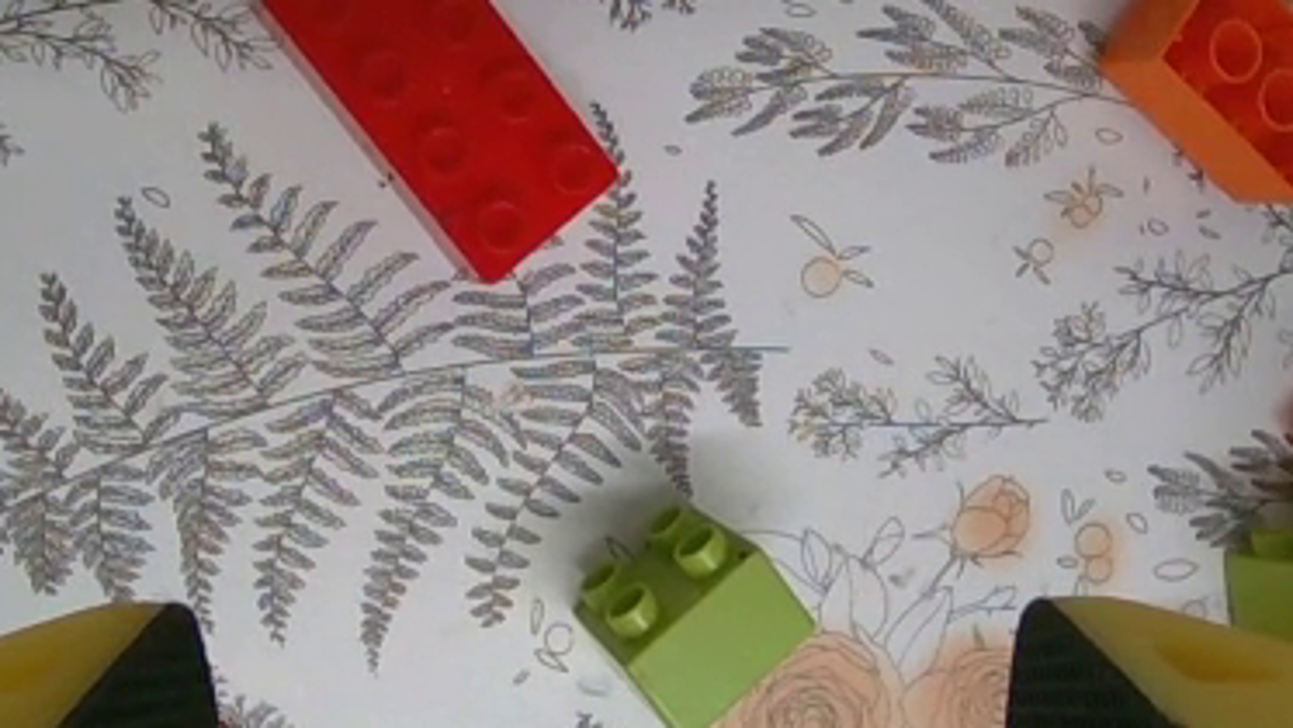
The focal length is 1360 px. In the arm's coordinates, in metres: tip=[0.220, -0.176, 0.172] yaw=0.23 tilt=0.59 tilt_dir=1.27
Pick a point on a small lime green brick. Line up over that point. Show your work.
Small lime green brick: pixel (695, 622)
Going straight down, the gripper lands at: (324, 401)
Gap right in the image ~ 0.059 m
Gap up in the image ~ -0.037 m
Image right, in the arm's axes = (cos(yaw), sin(yaw)) = (cos(0.23), sin(0.23)) = (0.974, 0.228)
Image up, in the arm's axes = (-sin(yaw), cos(yaw)) = (-0.228, 0.974)
Move = gap right * image right + gap up * image up = 0.059 * (0.974, 0.228) + (-0.037) * (-0.228, 0.974) = (0.066, -0.023) m
New position = tip + move = (0.220, -0.176) + (0.066, -0.023) = (0.286, -0.199) m
Distance to move = sqrt(0.066**2 + (-0.023)**2) = 0.070 m
Lined up before the move (within 0.02 m)? 0.070 >= 0.02, so no
